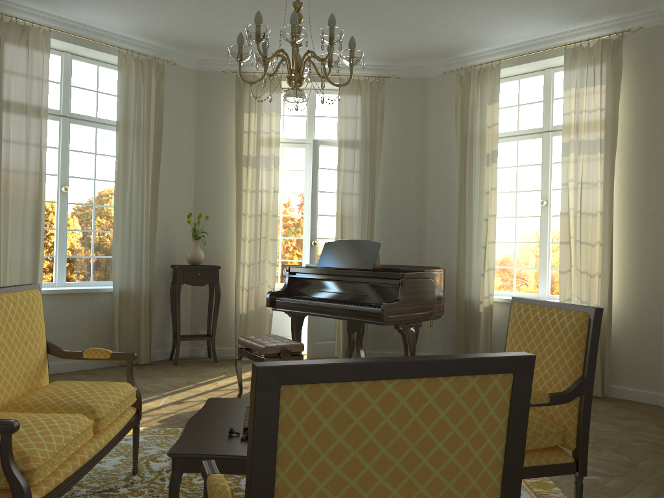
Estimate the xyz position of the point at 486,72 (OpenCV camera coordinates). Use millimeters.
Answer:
(1702, -1937, 6327)

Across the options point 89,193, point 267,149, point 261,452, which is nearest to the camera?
point 261,452

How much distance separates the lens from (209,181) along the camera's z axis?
23.1 ft

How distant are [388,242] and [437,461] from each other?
229 inches

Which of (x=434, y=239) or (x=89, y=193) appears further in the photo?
(x=434, y=239)

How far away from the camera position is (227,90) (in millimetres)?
7049

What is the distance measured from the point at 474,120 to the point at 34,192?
4633 mm

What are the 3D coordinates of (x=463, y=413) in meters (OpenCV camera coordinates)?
(0.30, 0.37, 1.31)

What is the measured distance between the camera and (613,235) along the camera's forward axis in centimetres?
554

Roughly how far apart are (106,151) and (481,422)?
6.18 meters

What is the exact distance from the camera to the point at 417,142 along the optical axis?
7.10 m

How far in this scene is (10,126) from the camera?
17.8ft

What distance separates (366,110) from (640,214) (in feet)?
10.5

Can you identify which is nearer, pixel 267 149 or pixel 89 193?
pixel 89 193

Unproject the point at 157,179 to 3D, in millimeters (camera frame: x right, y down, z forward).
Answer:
(-1970, -786, 6482)

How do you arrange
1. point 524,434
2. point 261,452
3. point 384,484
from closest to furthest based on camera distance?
point 261,452 → point 384,484 → point 524,434

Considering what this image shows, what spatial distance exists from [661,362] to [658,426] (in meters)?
0.88

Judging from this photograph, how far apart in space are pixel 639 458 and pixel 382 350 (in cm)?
356

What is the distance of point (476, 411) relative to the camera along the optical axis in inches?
51.9

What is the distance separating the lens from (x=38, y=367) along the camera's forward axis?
10.3 feet

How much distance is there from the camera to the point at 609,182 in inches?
215

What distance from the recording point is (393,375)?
4.02 feet

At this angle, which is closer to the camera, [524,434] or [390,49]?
[524,434]
